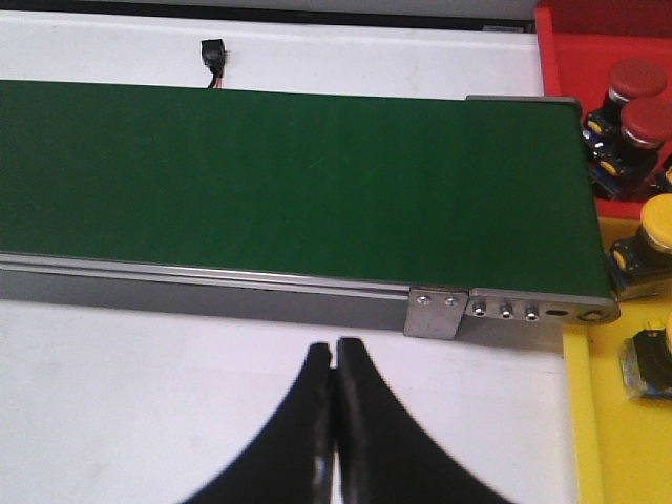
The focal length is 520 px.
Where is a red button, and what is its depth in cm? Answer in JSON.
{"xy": [635, 78], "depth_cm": 35.6}
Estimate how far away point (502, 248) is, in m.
0.301
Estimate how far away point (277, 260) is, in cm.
30.5
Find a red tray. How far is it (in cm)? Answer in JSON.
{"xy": [584, 36], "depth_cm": 49.2}
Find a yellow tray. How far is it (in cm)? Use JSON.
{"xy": [622, 435], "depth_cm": 30.8}
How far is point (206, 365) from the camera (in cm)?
34.7
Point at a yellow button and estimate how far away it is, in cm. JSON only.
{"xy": [656, 210], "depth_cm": 30.1}
